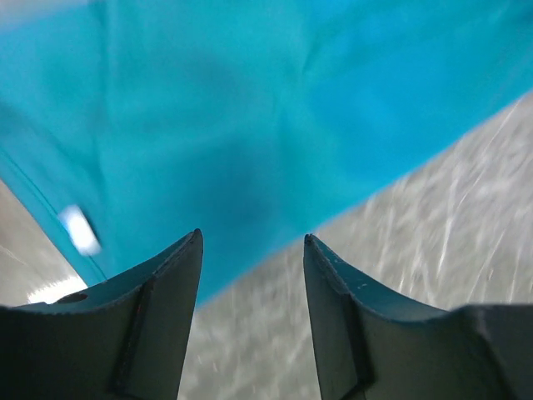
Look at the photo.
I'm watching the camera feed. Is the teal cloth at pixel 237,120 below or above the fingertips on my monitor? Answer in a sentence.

The teal cloth at pixel 237,120 appears above the fingertips in the photo.

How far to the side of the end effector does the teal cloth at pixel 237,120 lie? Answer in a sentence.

The left/right gap between the gripper fingers and the teal cloth at pixel 237,120 measures 16mm left.

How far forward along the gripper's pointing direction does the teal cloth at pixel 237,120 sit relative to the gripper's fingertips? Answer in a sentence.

Ignoring sideways offset, the teal cloth at pixel 237,120 is ahead of the fingertips along the gripper's pointing direction by 121mm.

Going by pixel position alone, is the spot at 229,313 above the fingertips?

No.

